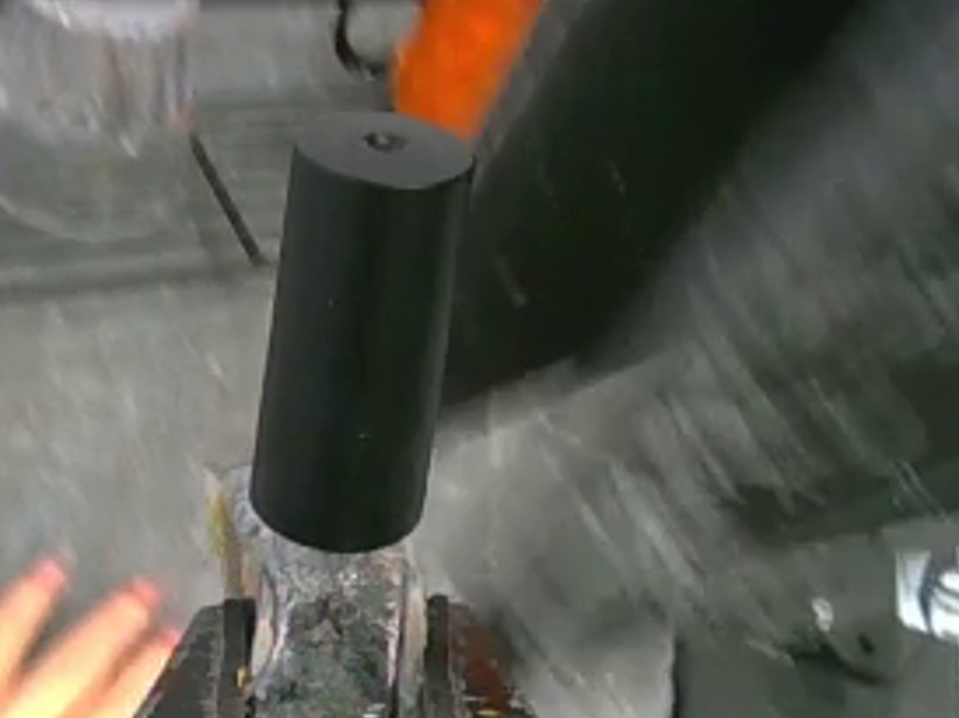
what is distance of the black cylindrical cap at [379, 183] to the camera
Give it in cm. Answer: 10.2 centimetres.
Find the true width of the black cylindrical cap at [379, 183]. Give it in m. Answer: 0.014 metres.
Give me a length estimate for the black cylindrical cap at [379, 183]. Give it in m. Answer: 0.036 metres.
